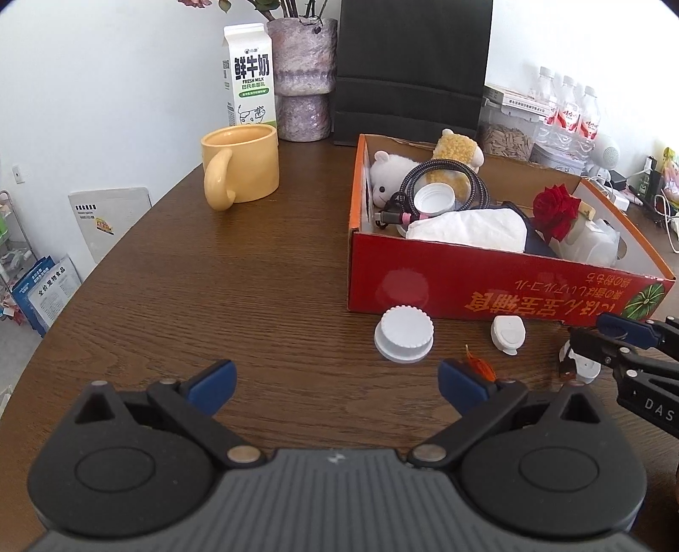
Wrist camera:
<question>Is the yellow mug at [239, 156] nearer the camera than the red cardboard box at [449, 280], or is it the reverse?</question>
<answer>red cardboard box</answer>
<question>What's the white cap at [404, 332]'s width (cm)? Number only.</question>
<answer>3.9</answer>
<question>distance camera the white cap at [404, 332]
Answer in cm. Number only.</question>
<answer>20.4</answer>
